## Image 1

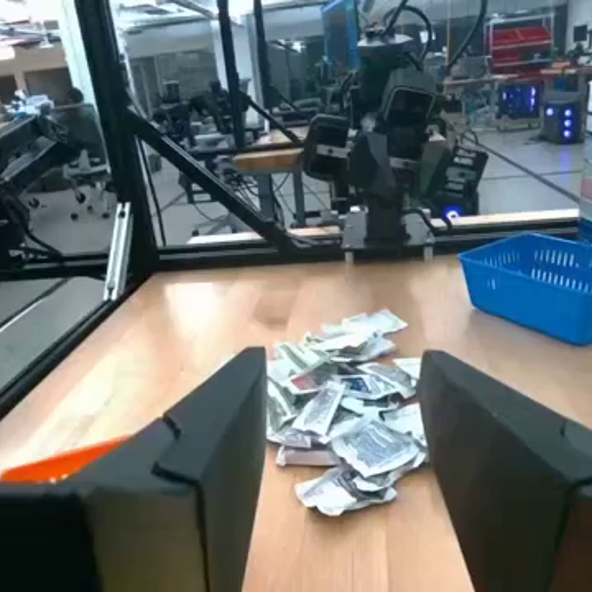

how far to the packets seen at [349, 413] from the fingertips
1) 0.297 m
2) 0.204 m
1) 0.297 m
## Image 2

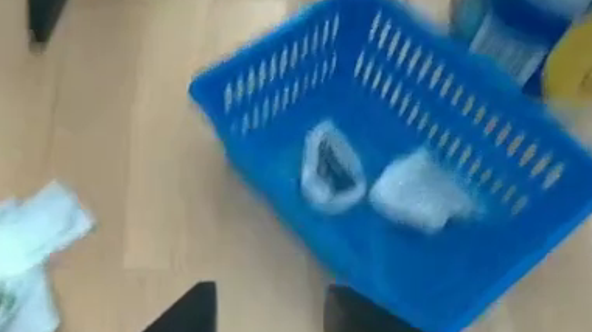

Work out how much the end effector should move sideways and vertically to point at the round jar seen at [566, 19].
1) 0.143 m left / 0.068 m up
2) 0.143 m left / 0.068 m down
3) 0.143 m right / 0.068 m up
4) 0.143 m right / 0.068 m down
3) 0.143 m right / 0.068 m up
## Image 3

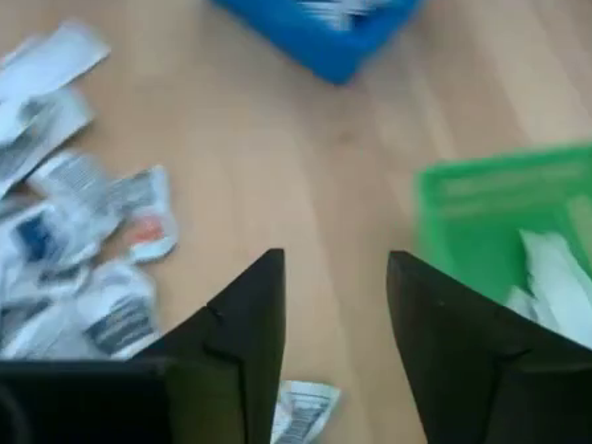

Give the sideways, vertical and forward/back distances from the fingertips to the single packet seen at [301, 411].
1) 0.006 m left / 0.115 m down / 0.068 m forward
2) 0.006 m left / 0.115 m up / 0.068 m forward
1) 0.006 m left / 0.115 m down / 0.068 m forward
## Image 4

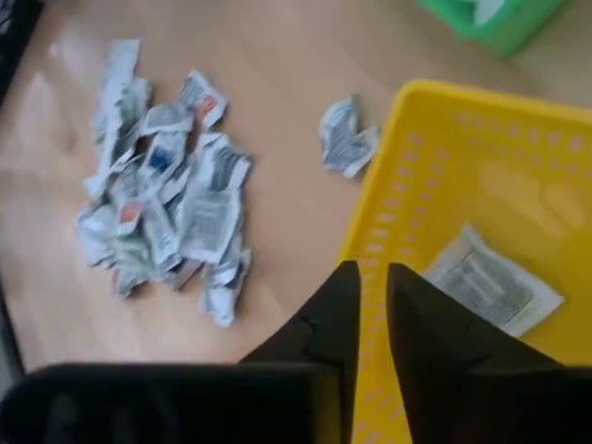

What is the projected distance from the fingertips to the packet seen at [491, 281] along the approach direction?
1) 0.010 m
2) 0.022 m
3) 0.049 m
3) 0.049 m
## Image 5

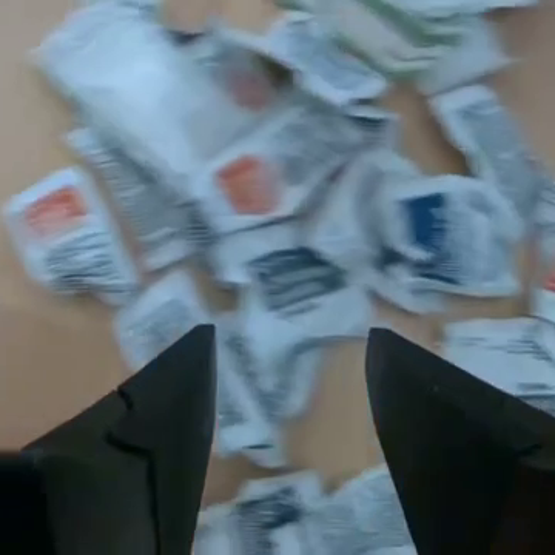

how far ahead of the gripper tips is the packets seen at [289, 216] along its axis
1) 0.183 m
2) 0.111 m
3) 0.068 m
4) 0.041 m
3) 0.068 m
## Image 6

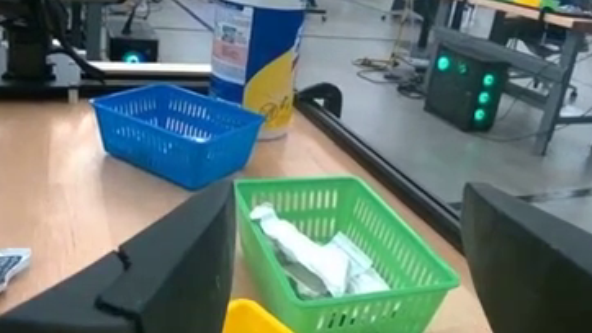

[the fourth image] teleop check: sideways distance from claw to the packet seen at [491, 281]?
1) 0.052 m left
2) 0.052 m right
2) 0.052 m right
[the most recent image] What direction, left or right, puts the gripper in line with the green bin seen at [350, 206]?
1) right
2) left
1) right
